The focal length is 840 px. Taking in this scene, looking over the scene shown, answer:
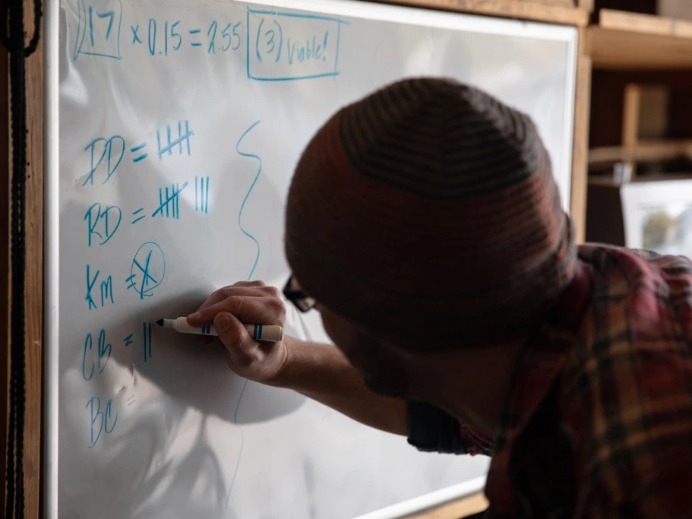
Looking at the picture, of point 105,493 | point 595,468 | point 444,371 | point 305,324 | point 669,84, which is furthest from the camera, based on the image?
point 669,84

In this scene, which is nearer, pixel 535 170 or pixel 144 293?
pixel 535 170

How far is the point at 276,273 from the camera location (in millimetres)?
1091

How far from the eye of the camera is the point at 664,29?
4.98ft

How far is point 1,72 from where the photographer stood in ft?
2.73

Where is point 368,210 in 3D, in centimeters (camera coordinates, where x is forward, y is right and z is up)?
(61, 2, 4)

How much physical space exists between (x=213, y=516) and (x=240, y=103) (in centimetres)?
52

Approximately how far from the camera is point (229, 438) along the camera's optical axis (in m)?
1.06

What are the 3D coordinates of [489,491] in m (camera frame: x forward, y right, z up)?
(0.67, 0.12, -0.19)

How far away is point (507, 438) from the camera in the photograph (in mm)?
668

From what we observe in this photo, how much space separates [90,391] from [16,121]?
301 mm

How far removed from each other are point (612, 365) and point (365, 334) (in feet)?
0.65

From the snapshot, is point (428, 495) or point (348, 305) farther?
point (428, 495)

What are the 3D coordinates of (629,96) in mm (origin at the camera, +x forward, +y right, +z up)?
(2393, 813, 469)

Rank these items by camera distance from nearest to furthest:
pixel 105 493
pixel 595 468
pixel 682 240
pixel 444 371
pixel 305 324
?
pixel 595 468
pixel 444 371
pixel 105 493
pixel 305 324
pixel 682 240

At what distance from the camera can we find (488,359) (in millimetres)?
698

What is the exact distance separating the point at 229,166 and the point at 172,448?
35 centimetres

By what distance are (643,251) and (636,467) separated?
0.28m

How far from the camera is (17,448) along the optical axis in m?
0.86

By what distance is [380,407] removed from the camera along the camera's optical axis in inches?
41.7

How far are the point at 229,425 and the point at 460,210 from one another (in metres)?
0.57

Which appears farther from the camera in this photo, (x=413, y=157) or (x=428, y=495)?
(x=428, y=495)

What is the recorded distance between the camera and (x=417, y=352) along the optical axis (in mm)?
663
